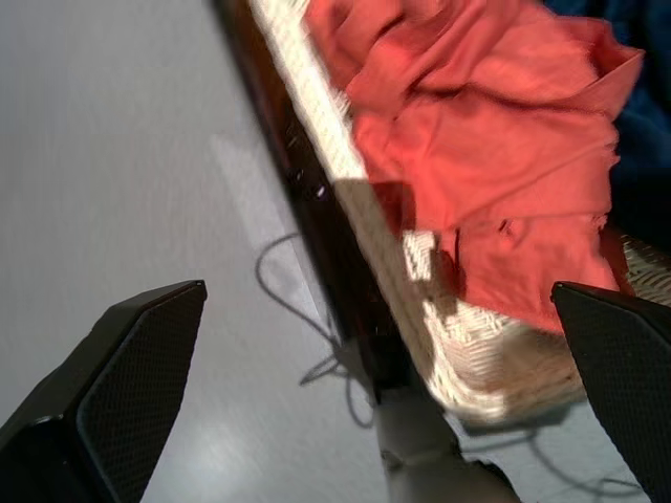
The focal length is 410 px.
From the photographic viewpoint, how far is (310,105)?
230mm

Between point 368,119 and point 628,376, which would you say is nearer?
point 628,376

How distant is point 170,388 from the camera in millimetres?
96

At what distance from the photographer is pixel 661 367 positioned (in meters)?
0.068

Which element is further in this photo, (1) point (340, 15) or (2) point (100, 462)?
(1) point (340, 15)

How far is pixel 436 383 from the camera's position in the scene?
0.223 meters

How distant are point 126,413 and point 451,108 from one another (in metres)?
0.218

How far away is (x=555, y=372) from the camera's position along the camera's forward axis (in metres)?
0.224

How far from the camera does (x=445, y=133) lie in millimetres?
232

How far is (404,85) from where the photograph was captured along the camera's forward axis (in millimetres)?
223

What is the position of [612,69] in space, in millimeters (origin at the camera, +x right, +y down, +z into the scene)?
(152, -101, 221)

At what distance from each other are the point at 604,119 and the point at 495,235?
83 millimetres

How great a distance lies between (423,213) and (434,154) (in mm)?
34

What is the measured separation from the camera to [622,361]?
0.078 m

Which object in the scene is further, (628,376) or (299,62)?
(299,62)

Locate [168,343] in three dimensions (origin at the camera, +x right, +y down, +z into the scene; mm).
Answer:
(-38, 21, 96)

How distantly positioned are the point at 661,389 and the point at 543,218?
170 millimetres

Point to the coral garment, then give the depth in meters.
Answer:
[483, 157], 0.226 meters
